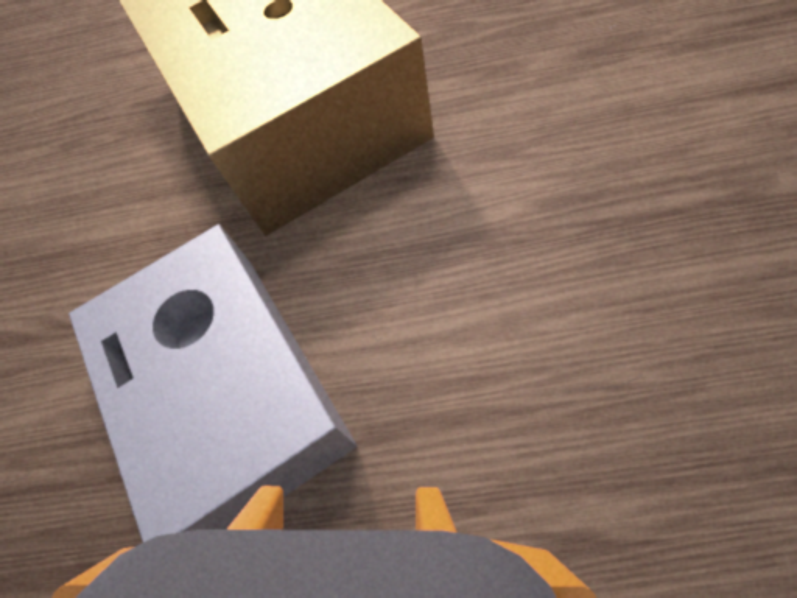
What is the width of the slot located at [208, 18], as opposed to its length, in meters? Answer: 0.01 m.
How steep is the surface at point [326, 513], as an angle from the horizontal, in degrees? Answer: 0 degrees.
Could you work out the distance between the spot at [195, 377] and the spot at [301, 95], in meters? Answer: 0.12 m.
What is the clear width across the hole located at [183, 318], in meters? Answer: 0.03 m.
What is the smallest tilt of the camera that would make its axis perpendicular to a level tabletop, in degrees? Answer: 28 degrees.
